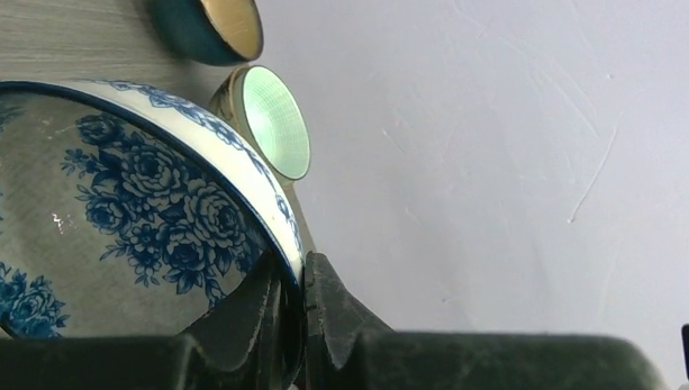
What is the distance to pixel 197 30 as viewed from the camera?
1.322ft

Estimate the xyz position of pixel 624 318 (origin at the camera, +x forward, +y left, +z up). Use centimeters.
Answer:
(60.6, -33.2, -14.8)

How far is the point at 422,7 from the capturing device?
0.57 m

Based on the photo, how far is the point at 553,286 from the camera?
61.5cm

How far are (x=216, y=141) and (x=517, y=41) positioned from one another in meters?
0.52

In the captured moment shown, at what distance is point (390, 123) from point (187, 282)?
0.47 m

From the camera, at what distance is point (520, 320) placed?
63.4 cm

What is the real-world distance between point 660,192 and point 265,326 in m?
0.60

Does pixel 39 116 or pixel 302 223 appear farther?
pixel 302 223

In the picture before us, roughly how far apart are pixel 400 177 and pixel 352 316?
0.54m

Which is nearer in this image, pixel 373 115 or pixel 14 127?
pixel 14 127

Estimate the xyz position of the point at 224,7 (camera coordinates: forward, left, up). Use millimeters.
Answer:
(446, 113, 175)

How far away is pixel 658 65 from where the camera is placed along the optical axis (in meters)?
0.54

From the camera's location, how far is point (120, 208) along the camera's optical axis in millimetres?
164

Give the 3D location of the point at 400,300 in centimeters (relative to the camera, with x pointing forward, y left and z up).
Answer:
(66.4, -7.4, -14.3)

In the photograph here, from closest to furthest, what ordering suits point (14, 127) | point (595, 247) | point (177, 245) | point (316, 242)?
point (14, 127)
point (177, 245)
point (595, 247)
point (316, 242)

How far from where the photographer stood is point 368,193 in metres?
0.64

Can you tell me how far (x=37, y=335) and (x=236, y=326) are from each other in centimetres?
11.9

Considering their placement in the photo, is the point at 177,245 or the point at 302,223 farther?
the point at 302,223

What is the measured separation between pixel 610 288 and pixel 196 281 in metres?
0.57

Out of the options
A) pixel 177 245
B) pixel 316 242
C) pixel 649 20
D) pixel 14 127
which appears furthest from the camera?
pixel 316 242

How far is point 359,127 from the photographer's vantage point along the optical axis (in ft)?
2.04

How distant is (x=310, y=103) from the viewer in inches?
24.65
